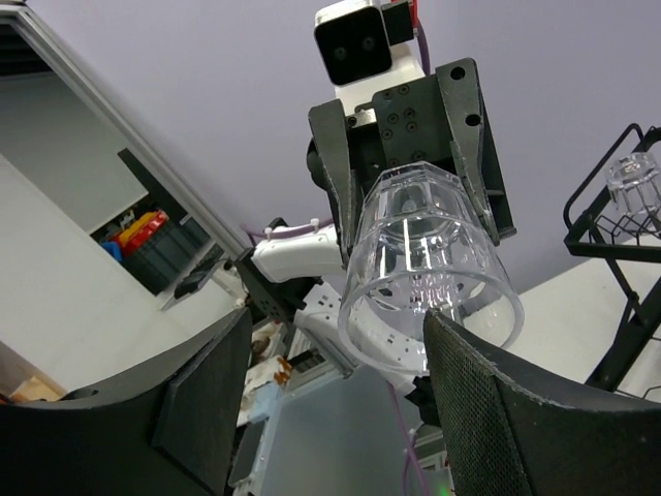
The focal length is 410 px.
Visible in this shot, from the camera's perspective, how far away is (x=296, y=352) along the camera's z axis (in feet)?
3.866

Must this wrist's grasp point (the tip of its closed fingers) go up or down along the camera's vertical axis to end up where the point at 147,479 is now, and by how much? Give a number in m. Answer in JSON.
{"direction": "down", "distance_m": 0.021}

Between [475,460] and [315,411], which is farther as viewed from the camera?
[315,411]

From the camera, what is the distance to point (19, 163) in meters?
2.415

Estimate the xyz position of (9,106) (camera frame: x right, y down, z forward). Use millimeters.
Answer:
(-2098, -940, 2559)

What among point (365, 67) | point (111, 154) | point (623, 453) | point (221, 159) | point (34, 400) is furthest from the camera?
point (111, 154)

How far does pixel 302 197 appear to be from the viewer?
0.774 meters

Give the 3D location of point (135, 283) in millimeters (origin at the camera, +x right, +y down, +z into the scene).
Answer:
(-1327, 191, 2639)

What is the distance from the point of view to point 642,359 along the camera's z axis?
1.692ft

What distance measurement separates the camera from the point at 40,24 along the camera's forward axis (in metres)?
0.660

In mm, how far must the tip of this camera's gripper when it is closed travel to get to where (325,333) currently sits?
463

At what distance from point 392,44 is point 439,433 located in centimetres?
58.6

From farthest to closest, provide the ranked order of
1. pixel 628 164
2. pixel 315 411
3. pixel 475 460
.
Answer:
pixel 315 411
pixel 628 164
pixel 475 460

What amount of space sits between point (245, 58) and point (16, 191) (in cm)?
236.2

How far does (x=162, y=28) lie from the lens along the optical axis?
25.73 inches

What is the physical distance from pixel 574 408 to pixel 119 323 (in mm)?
2718

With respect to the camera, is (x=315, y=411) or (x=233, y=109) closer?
(x=233, y=109)

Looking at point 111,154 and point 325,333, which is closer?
point 325,333

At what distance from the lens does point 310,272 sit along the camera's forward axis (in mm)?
514

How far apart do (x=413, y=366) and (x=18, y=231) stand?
2713 millimetres

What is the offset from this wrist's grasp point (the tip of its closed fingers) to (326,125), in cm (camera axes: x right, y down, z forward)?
(-0.6, -9.3, 8.8)

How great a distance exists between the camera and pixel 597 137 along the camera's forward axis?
673 mm

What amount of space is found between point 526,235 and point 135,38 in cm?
77.1

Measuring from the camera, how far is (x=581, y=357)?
589 millimetres

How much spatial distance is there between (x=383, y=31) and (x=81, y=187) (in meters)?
3.010

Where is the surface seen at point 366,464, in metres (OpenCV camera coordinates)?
(0.047, 0.363, 0.697)

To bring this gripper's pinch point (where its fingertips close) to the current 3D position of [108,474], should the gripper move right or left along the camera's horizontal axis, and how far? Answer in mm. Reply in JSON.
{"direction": "left", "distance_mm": 32}
